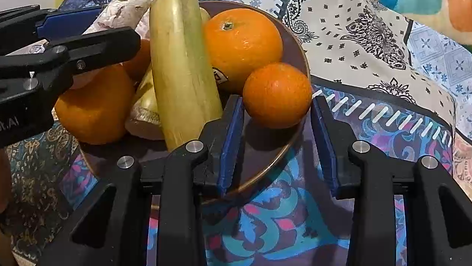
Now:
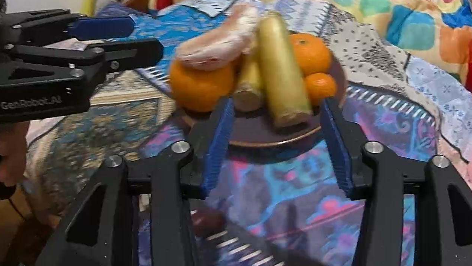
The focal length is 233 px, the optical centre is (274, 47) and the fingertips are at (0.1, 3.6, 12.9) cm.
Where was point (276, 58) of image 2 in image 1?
[170, 64]
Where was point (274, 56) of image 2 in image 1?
[167, 61]
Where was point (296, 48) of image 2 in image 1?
[216, 38]
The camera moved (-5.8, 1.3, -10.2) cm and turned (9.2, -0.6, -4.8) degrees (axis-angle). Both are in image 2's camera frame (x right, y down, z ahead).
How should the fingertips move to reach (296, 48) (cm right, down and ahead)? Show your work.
In image 1: (216, 38)
Lens distortion: small
Corrected for the turn = (216, 38) rotated by (-9.2, 0.6, 4.8) degrees = (218, 71)
Parallax in x = 218 − 296 = -78 px
Pixels from centre = 218 − 274 = -56 px
Depth = (focal length × move right − pixels from centre × move ahead) / parallax = (233 × (-5.8) − (-56) × (-10.2)) / (-78) = (-1351.4 − 571.2) / (-78) = -1922.6 / (-78) = 24.6 cm
Right of the camera = (x − centre x) × depth / focal length = (296 − 274) × 24.6 / 233 = 2.3 cm
Down from the camera = (y − centre y) × depth / focal length = (48 − 47) × 24.6 / 233 = 0.1 cm
From the fingertips = (right, down, depth) − fingertips = (2.3, 0.1, 24.6) − (0.1, 3.6, 12.9) = (2.2, -3.5, 11.7) cm
Between the fingers? no
